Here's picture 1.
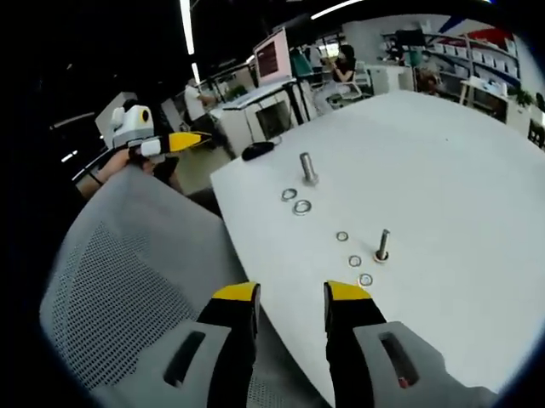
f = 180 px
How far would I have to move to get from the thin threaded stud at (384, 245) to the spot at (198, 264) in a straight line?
25.2 centimetres
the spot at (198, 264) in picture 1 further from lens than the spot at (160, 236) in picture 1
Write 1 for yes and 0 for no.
1
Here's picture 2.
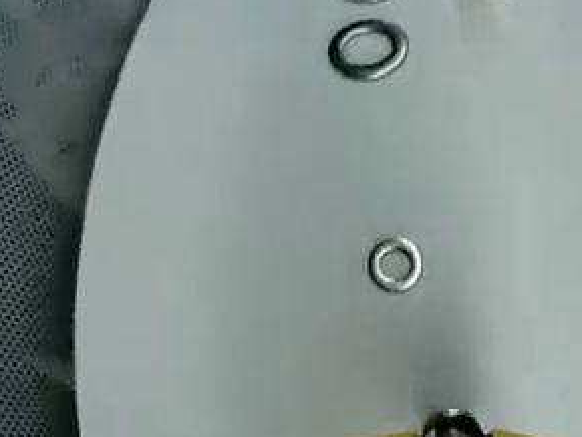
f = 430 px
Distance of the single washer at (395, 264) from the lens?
14.4 centimetres
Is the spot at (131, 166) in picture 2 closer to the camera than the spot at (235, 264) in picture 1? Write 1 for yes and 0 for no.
1
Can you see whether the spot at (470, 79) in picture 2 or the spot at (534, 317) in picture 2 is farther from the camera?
the spot at (470, 79) in picture 2
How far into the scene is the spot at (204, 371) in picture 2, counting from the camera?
15.3 centimetres
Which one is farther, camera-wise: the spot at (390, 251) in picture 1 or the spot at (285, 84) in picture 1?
the spot at (285, 84) in picture 1
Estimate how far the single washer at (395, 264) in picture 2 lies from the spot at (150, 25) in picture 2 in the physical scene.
20.5 centimetres
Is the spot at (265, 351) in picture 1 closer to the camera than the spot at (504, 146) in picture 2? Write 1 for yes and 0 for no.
0
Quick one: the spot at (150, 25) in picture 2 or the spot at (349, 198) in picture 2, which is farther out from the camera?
the spot at (150, 25) in picture 2
